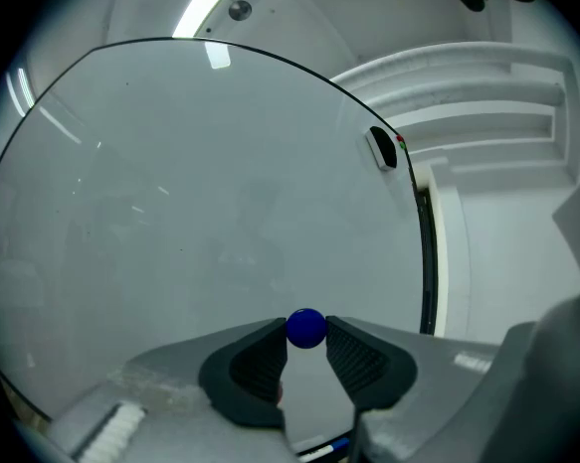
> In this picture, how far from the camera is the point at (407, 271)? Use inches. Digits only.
11.2
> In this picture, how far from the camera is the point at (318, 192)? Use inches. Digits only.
8.7
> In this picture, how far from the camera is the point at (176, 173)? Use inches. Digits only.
5.8
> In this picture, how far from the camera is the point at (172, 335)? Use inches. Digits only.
4.5
